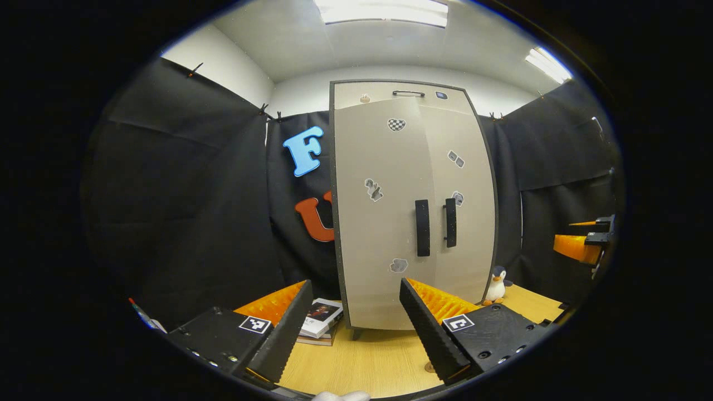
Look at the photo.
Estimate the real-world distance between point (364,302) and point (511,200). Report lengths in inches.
45.4 in
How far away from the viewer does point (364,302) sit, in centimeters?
44.9 cm
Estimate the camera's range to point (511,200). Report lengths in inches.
35.2 in
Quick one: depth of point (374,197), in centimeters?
42.0 cm
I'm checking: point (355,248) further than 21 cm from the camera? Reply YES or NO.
YES
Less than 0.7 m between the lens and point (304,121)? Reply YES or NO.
NO
